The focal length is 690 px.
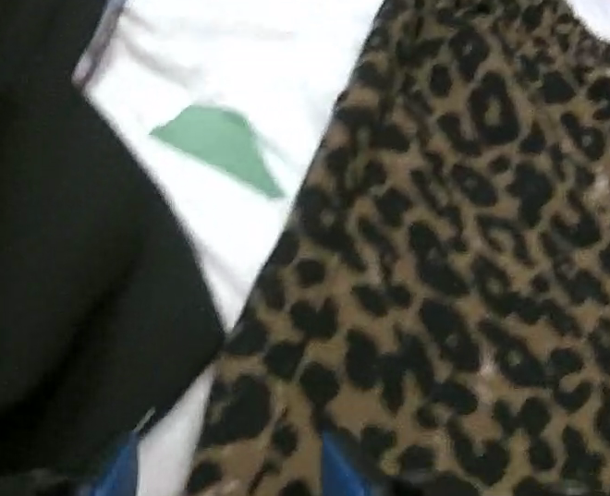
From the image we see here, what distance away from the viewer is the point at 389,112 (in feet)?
0.979

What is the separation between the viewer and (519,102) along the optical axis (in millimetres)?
316

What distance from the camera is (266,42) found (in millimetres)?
311

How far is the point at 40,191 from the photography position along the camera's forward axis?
0.168 meters

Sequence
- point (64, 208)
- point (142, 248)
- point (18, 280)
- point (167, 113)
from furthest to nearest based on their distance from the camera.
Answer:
1. point (167, 113)
2. point (142, 248)
3. point (64, 208)
4. point (18, 280)

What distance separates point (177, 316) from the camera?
0.642ft

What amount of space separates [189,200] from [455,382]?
11.6cm

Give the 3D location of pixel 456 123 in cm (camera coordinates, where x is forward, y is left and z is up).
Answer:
(31.2, -7.2, 5.9)

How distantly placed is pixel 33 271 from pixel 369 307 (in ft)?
0.391

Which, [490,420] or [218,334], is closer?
[218,334]

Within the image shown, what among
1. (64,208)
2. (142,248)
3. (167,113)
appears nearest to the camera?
(64,208)

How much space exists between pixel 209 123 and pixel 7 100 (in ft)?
0.378

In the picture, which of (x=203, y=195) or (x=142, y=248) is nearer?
(x=142, y=248)

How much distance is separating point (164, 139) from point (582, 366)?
193 millimetres

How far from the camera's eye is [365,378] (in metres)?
0.215

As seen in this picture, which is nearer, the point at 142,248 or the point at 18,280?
the point at 18,280

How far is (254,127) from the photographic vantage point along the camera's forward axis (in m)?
0.278

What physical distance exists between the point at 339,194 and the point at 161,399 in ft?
0.360

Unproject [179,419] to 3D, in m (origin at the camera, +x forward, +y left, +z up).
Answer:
(0.192, 0.036, -0.051)

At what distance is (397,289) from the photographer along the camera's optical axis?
0.246 metres

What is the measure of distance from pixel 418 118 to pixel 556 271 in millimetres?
93

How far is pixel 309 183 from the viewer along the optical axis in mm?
250

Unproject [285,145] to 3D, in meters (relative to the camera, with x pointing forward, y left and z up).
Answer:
(0.279, 0.008, 0.042)
